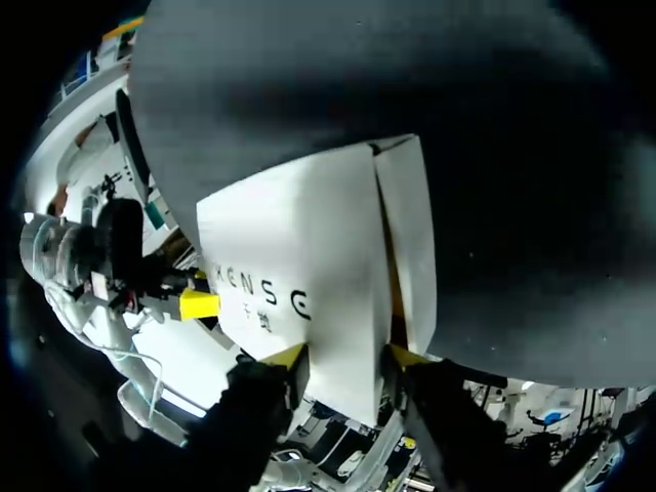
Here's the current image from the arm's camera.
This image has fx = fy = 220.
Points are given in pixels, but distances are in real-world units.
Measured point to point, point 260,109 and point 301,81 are 4.1 centimeters apart.
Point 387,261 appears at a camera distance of 8.5 centimeters.
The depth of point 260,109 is 10.7 centimeters.
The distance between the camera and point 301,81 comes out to 8.3 centimeters.
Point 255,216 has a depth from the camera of 11.0 centimeters.
